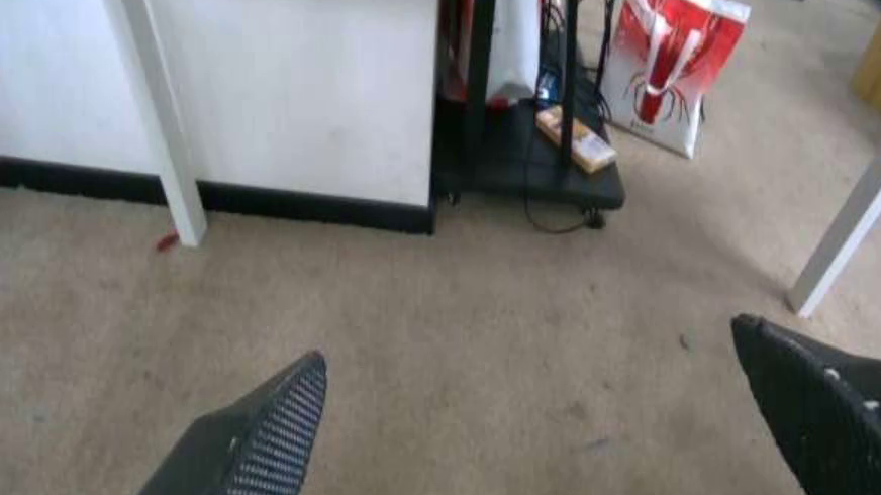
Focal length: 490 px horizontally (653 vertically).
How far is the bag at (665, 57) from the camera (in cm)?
115.4
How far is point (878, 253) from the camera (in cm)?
119.6
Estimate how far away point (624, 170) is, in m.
1.230
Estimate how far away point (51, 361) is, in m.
0.701
